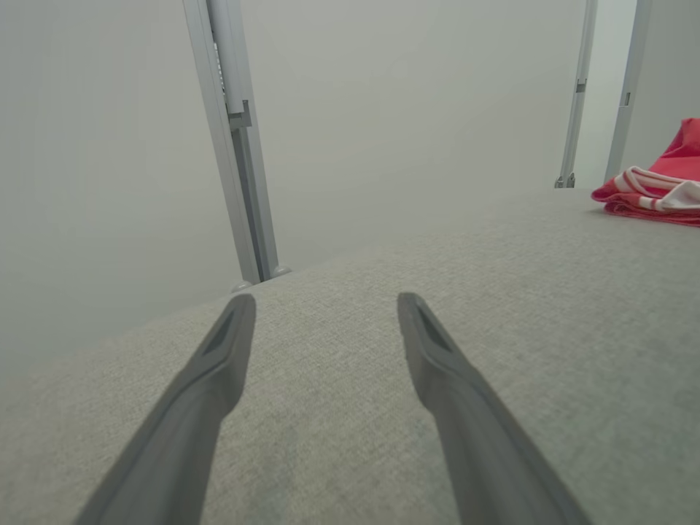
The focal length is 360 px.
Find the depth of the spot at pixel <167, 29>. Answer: 42.4 cm
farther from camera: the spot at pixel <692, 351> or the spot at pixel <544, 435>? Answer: the spot at pixel <692, 351>
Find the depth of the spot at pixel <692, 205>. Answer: 29.5 cm
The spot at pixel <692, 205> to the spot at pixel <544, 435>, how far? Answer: 29.5 cm
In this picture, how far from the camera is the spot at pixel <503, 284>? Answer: 22.2 cm
